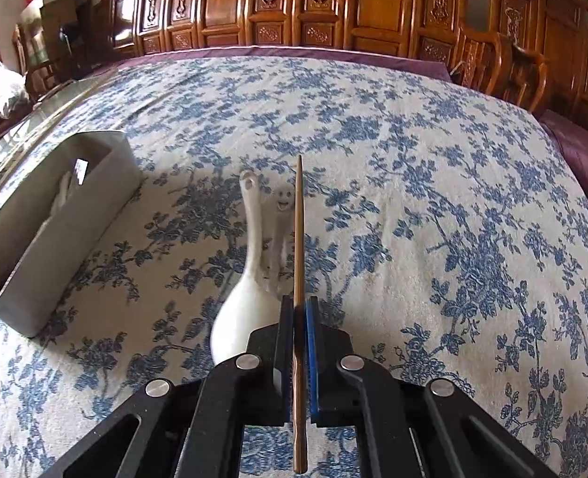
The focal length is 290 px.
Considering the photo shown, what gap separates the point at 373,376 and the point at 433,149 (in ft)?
0.97

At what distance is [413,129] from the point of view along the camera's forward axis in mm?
320

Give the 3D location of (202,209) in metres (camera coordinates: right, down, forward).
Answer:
(-0.078, -0.025, 0.236)

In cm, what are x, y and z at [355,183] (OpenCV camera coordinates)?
(5.5, -4.9, 25.2)

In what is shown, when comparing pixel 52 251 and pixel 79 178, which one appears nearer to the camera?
pixel 52 251

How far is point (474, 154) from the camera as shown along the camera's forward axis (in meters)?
0.29

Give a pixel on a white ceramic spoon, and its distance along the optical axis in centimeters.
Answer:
(245, 294), 15.7 centimeters

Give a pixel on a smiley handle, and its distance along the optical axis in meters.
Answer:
(283,219), 0.226 meters

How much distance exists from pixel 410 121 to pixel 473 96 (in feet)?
0.78

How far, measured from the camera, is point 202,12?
102.1 cm

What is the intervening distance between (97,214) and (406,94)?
1.471ft

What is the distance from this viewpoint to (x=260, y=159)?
280 millimetres

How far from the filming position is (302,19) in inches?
37.33

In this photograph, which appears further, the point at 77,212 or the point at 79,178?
the point at 79,178

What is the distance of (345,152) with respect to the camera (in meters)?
0.28

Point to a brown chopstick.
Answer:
[298,237]

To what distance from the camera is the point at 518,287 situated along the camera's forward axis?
0.18 m

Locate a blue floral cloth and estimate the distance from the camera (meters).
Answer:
[441, 200], 0.237 meters

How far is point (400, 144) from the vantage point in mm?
295

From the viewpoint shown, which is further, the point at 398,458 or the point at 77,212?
the point at 77,212

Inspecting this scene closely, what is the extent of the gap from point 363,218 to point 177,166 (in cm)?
19.5
